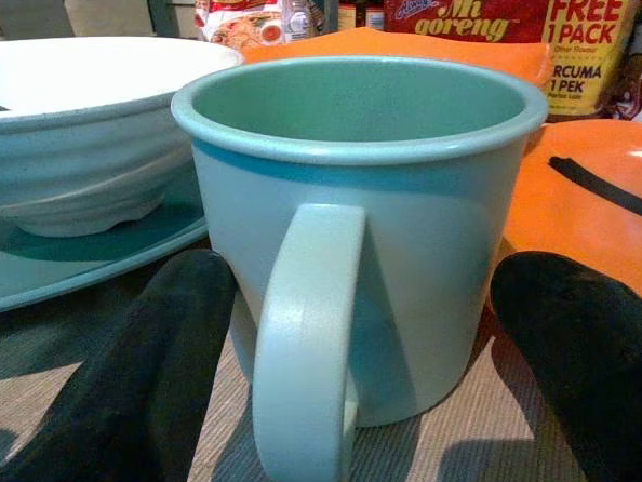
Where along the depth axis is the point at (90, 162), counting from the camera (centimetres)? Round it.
14 cm
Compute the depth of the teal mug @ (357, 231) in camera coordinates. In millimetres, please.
72 mm
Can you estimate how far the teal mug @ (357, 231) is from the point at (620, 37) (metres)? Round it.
0.33 m
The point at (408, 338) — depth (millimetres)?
97 mm
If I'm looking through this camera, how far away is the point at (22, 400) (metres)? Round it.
0.13 m
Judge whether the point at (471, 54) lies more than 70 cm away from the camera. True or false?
false
